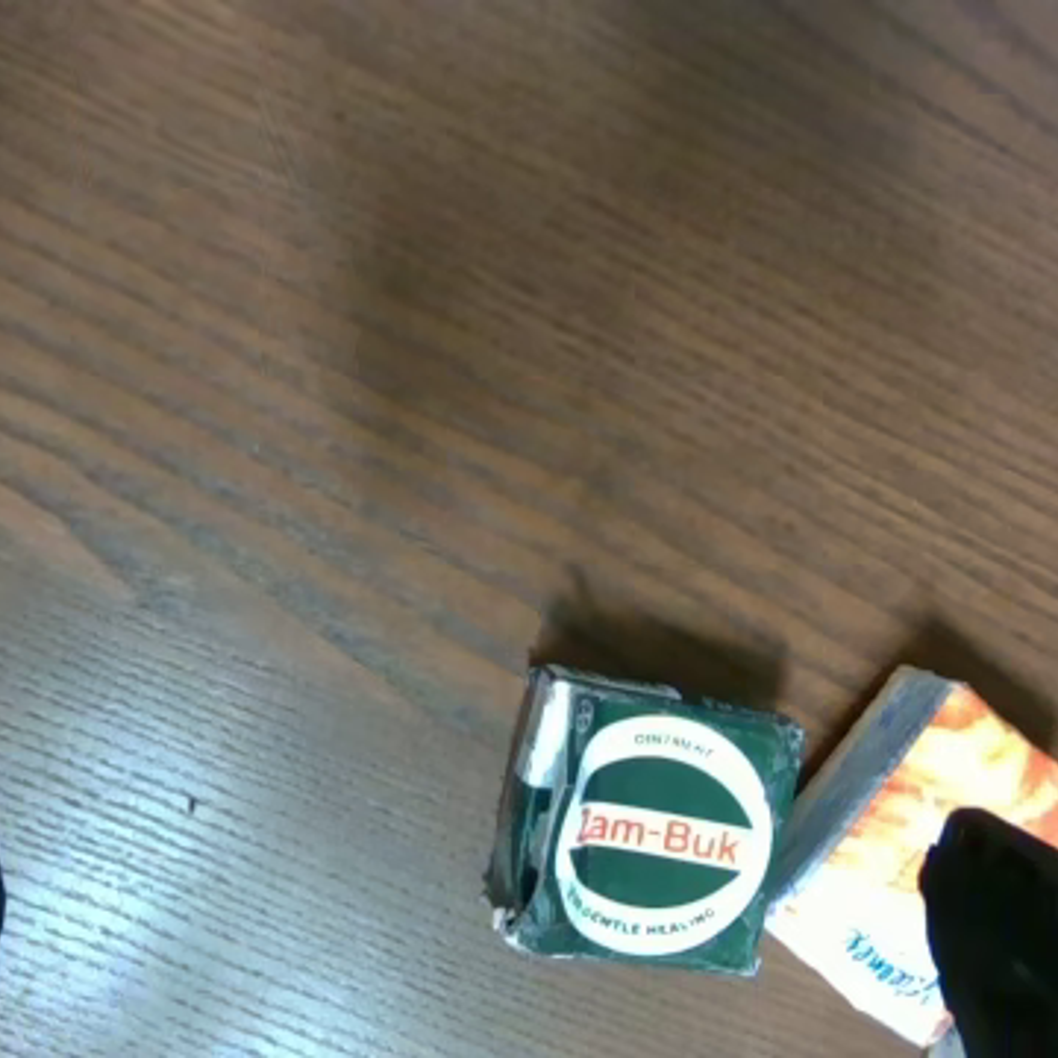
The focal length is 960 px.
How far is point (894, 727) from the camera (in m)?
0.23
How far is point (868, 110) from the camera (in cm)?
24.1
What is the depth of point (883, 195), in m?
0.24
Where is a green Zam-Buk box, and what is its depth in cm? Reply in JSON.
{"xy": [653, 777], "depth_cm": 21.4}
